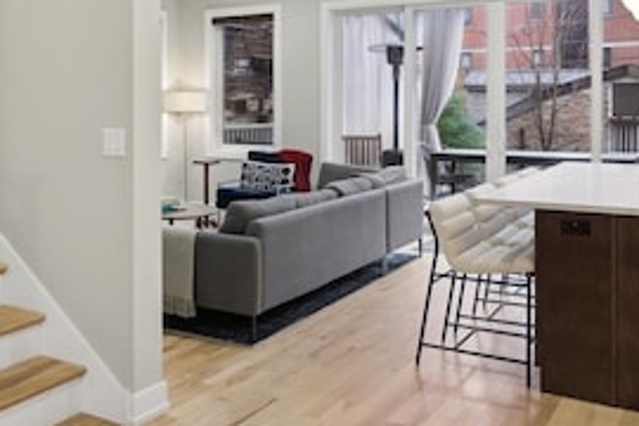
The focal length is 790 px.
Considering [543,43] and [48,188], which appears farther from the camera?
[543,43]

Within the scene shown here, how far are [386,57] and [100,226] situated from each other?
549cm

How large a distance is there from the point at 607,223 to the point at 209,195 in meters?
5.77

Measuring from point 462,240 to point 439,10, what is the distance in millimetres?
4219

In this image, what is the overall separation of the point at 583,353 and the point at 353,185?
242cm

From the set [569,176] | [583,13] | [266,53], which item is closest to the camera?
[569,176]

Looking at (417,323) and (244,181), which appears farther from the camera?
(244,181)

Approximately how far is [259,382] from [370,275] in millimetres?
2596

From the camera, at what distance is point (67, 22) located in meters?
3.17

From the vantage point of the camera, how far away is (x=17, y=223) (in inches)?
135

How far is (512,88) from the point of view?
24.8ft

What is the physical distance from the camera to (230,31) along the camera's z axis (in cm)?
886

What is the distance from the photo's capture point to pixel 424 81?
7884 millimetres

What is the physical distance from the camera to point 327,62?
26.8 ft

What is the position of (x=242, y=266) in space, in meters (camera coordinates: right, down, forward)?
(-0.44, 0.29, 4.37)

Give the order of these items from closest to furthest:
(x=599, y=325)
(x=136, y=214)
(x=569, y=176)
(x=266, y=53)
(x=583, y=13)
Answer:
(x=136, y=214) < (x=599, y=325) < (x=569, y=176) < (x=583, y=13) < (x=266, y=53)

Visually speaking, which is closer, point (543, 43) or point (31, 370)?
point (31, 370)

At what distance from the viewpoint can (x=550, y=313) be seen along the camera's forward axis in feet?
12.2

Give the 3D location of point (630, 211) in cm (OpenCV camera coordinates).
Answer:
(126, -1, 349)

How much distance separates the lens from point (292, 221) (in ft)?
15.4

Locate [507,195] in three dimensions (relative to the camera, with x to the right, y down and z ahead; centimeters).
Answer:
(86, -9, 387)

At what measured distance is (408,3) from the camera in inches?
304

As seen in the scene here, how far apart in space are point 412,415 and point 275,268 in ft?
4.49
